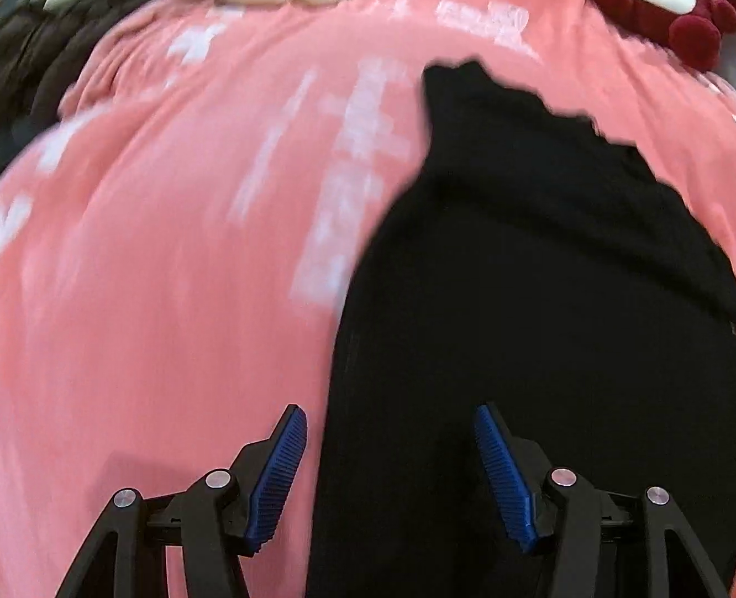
Looking at pixel <368, 238> and pixel <408, 409>, the camera sits closer to pixel <408, 409>.
Relative to the camera, pixel <438, 531> sits at a depth of 4 inches.
From the camera's viewpoint, the closer of pixel <268, 305> and pixel <546, 195> is pixel <268, 305>.
Going straight from pixel <408, 409> to pixel <438, 531> covers 2 inches.
